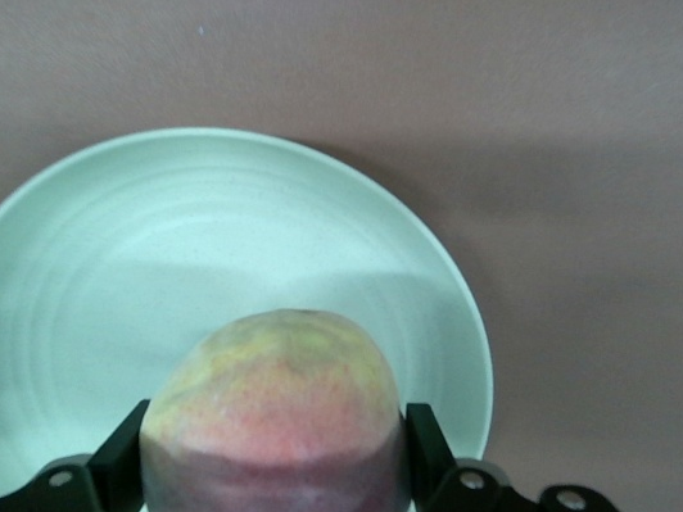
Between the peach near 275,415 and the green plate near 73,263, what's closest to the camera?
(1) the peach
(2) the green plate
(1)
Please tell me the depth of the point at 661,466 as seen from the camera.
(1) 42.7 cm
(2) 24.8 cm
(2)
Give me the depth of the point at 109,121.
(1) 10.8 cm
(2) 6.0 cm
(3) 3.3 cm
(4) 19.6 cm
(4)
From the green plate near 73,263, how far is the point at 109,121?
(1) 6.1 cm
(2) 12.7 cm
(3) 26.1 cm
(4) 53.7 cm
(1)
the point at 69,14 further than 10 cm from cam
(1) No
(2) Yes
(2)
How far away does the point at 19,100 sit from the point where this was shot?
(1) 53.7 cm
(2) 89.7 cm
(3) 32.1 cm
(4) 19.2 cm
(4)
Could you check if the point at 258,16 is closer to the camera than 13 cm?
(1) No
(2) Yes
(1)
Measure how far the point at 258,16 and the peach near 275,415 are from each other.
(1) 14.8 cm
(2) 8.1 cm
(3) 27.0 cm
(1)
